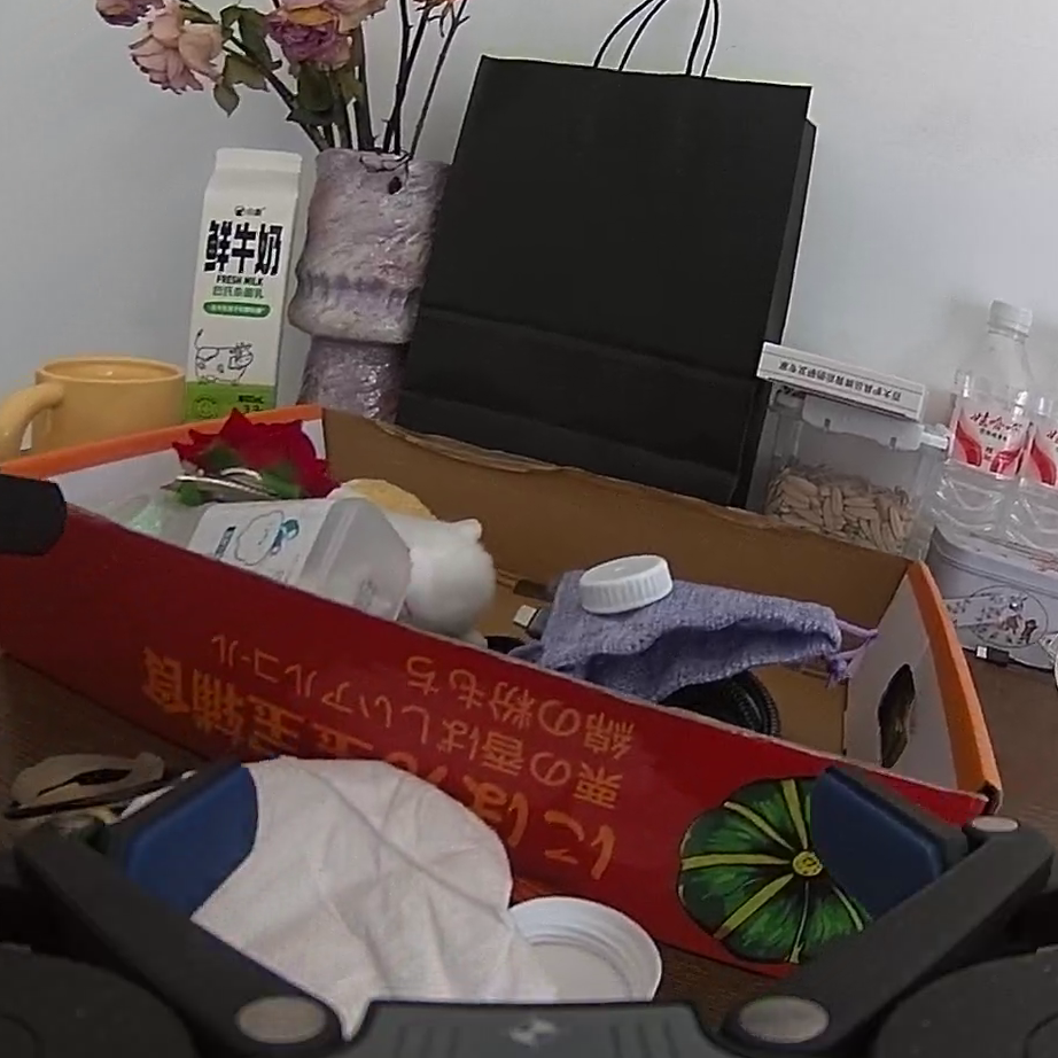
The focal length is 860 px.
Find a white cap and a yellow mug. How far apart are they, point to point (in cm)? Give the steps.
White cap: at (621, 586), depth ≈ 26.4 cm
Yellow mug: at (85, 399), depth ≈ 42.1 cm
Gap across the image ≈ 29.4 cm
Depth gap = 42.1 - 26.4 = 15.7 cm
Distance = √(gap across the image² + depth gap²) = √(29.4² + 15.7²) = 33.3 cm
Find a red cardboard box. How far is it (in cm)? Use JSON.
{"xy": [678, 819], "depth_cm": 19.7}
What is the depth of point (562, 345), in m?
0.573
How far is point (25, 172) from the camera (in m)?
0.872
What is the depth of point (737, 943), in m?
0.203
